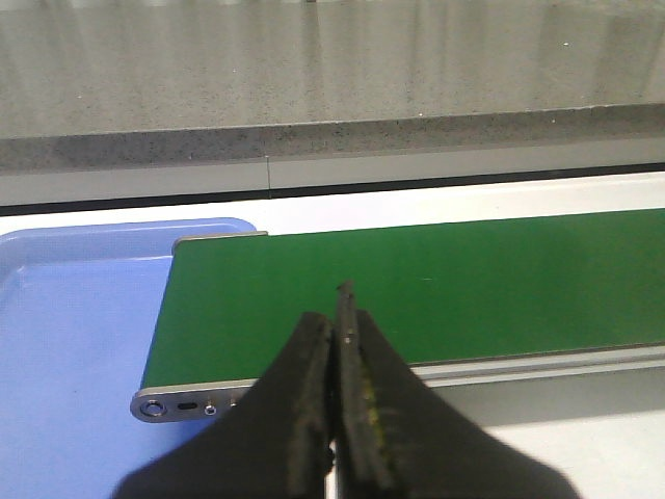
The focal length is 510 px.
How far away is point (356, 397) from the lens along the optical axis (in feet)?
0.266

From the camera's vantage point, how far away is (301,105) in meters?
0.601

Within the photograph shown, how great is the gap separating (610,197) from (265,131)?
1.318 ft

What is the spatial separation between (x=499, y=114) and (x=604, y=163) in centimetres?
17.3

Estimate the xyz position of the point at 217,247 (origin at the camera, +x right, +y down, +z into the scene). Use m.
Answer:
(-0.095, 0.018, 0.420)

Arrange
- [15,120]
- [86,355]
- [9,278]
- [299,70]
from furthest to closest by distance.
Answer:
[299,70], [15,120], [9,278], [86,355]

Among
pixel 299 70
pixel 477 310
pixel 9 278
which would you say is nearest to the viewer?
pixel 477 310

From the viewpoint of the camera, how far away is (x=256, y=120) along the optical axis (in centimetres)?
56.8

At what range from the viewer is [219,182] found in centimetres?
60.1

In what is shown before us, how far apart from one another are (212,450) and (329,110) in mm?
549

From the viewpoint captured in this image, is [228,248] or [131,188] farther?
[131,188]

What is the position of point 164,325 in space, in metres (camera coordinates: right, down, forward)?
(-0.115, 0.068, 0.349)

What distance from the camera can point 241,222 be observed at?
517 mm

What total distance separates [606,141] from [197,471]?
0.673 m

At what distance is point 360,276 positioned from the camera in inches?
15.35

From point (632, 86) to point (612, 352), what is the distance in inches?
16.58

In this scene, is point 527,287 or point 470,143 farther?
point 470,143

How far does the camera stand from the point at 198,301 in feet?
1.213

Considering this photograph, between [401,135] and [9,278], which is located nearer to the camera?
[9,278]

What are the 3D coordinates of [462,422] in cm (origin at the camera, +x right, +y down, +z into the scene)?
(1.8, 2.7, 7.1)

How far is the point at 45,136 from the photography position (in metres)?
0.537

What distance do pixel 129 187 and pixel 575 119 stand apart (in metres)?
0.520

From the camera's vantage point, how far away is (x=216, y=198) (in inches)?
24.07
